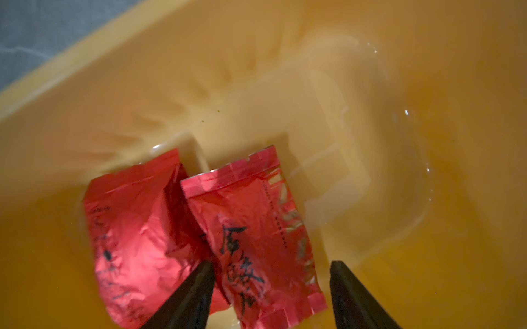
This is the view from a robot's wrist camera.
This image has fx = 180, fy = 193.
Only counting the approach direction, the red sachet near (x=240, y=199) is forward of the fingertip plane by 19 mm.
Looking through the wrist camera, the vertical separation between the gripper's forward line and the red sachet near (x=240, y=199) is 28 mm up.
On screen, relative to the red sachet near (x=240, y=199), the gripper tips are lower.
